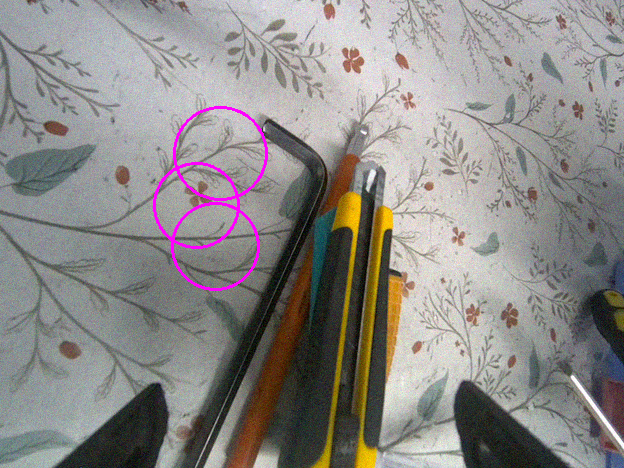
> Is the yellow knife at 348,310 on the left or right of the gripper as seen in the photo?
Right, judging by the image.
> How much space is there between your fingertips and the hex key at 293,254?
Close to 2.9 inches.
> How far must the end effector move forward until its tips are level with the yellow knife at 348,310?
Roughly 1.6 inches.
